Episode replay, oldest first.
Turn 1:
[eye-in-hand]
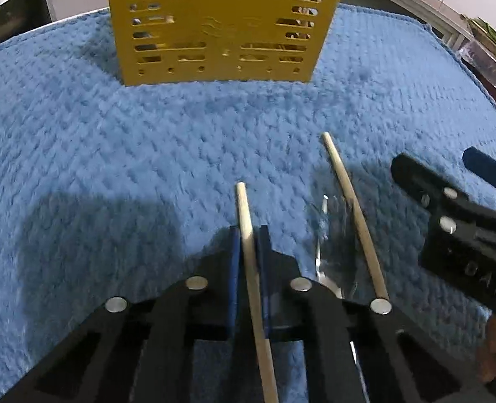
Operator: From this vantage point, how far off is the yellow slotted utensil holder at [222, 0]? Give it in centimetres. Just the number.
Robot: 11.9
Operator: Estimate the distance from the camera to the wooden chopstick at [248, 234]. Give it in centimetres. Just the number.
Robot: 12.3
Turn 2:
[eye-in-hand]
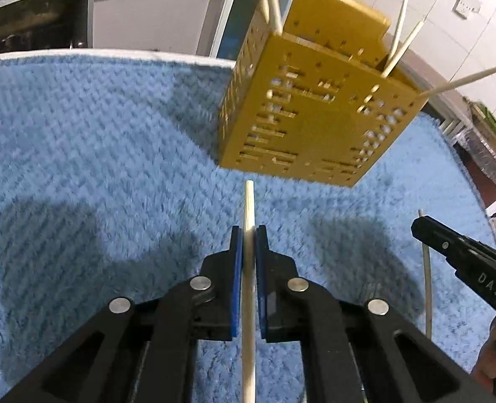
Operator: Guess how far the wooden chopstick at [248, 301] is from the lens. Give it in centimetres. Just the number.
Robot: 11.1
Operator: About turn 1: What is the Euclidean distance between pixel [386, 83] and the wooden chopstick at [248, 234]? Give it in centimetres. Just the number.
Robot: 21.1
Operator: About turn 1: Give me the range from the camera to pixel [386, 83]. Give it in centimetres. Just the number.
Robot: 21.3
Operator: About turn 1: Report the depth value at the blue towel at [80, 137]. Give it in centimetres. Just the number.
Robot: 13.8
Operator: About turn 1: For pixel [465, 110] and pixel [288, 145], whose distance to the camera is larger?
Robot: pixel [465, 110]
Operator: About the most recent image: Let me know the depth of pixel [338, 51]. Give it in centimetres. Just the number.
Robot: 20.2
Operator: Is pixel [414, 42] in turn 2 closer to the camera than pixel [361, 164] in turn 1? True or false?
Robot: false
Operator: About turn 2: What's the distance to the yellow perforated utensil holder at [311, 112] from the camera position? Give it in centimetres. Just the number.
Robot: 17.7
